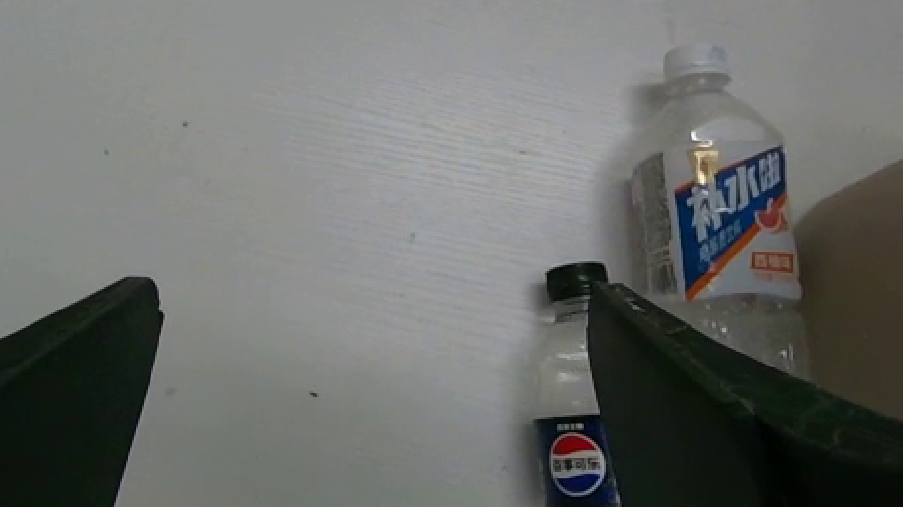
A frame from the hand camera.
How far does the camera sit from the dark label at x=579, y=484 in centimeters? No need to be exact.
Approximately 33 centimeters.
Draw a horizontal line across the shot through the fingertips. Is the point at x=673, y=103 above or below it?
Above.
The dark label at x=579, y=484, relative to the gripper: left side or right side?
Right.
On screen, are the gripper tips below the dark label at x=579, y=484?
No.
